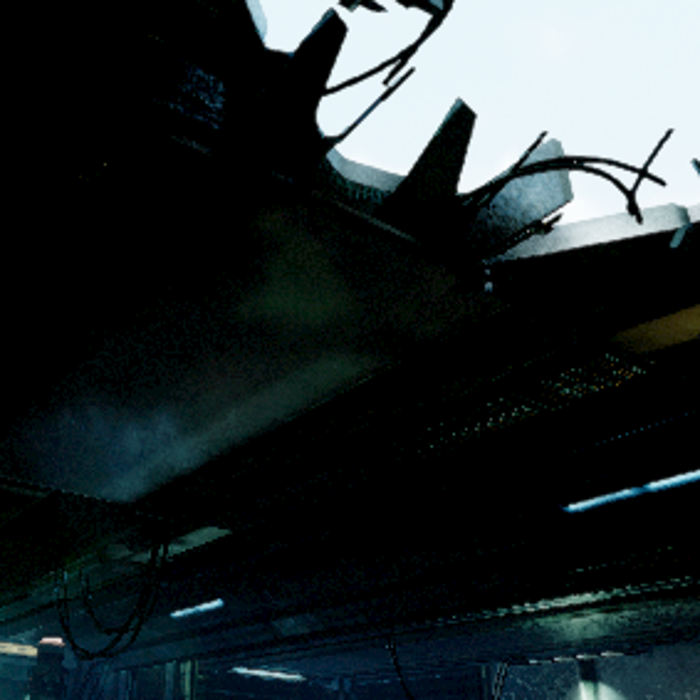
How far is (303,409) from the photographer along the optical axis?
433cm

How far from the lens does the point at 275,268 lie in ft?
10.3

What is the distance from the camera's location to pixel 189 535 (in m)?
6.41

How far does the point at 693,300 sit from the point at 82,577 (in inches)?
234

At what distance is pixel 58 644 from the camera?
12.8m

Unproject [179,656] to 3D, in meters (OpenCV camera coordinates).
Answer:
(-2.93, 5.20, 13.01)

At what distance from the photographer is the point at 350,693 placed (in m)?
14.5

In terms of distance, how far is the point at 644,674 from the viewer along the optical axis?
11.1 m

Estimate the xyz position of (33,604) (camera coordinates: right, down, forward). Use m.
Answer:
(-3.83, 3.08, 8.99)

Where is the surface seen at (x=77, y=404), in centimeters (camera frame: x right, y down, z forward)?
(-151, 30, 418)

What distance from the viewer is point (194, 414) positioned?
434cm

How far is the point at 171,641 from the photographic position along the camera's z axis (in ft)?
41.9

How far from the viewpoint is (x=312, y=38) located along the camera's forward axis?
260 cm
